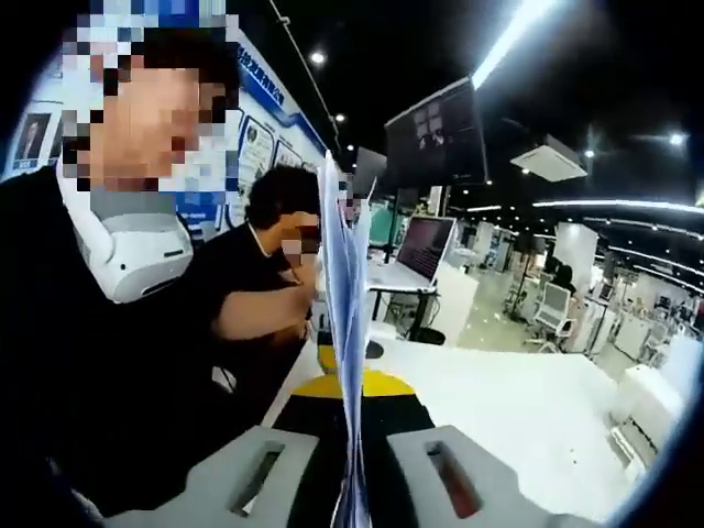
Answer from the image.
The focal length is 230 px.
If you measured from the camera, would point 484,371 or the dark monitor located at 433,139 be closer? point 484,371
Is point 292,106 nearer to the point the photo was taken from than point 428,303? no
How much is the distance from point 428,303 to the dark monitor located at 433,139? 66.4 centimetres
How far is point 382,169 from where the picture was taken? 162.9 centimetres
Depth of point 464,385 from the viewer? 46.3 centimetres
Let me know the depth of point 305,345. 54.6 centimetres
Tell me the distance from the viewpoint to point 278,134. 234.3 centimetres
Estimate the real-world distance between point 292,106 and point 484,371. 325.5 centimetres
